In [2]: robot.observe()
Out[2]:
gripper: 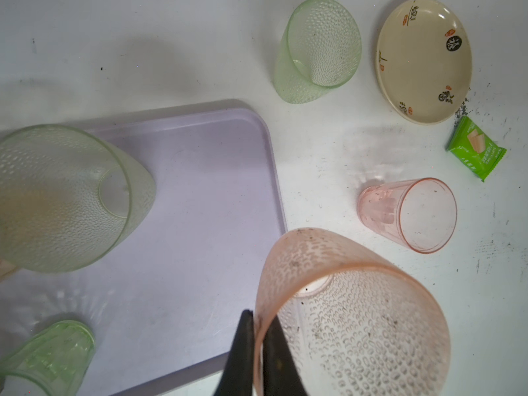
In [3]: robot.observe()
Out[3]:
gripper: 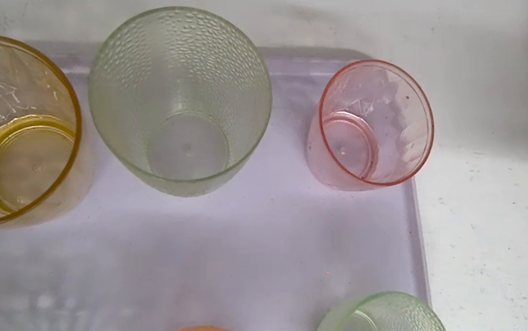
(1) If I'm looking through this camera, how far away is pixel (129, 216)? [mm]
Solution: approx. 312 mm
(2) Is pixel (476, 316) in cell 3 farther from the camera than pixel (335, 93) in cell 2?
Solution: yes
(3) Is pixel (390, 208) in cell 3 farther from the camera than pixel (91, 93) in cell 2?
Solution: yes
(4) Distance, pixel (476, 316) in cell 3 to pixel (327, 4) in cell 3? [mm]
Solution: approx. 259 mm
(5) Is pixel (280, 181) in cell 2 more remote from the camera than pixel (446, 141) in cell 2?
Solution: no
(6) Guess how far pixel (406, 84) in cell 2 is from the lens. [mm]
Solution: approx. 305 mm
